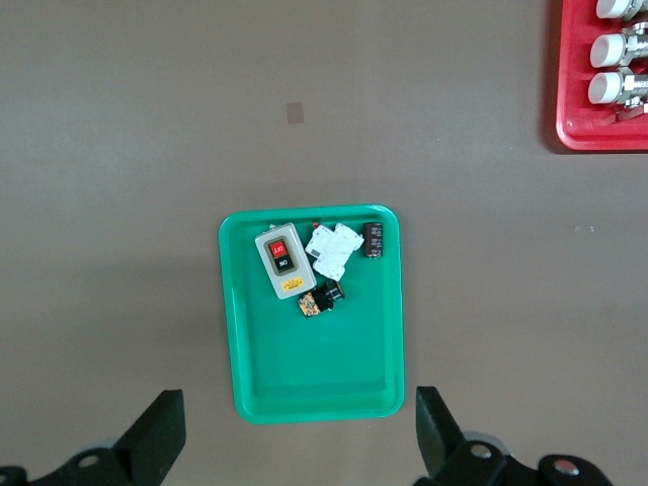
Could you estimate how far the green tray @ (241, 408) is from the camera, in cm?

60.5 centimetres

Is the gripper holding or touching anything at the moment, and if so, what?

Nothing, it's empty

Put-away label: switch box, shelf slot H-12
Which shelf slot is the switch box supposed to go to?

The switch box should go to shelf slot H-12.

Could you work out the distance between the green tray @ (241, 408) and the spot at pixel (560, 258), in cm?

54.5 centimetres

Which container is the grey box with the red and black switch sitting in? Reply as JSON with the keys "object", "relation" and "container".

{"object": "grey switch box", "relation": "in", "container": "green tray"}

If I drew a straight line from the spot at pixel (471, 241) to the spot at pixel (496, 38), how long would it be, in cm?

29.3 centimetres

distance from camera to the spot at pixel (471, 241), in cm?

59.8 centimetres

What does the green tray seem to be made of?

Smooth plastic

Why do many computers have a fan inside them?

The fan moves air over the hot parts so they don't overheat.

